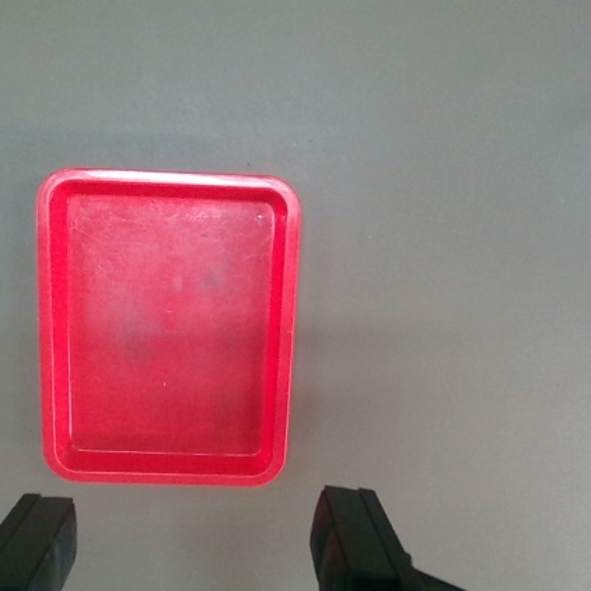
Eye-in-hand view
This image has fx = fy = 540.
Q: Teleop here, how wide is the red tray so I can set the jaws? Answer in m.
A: 0.26 m
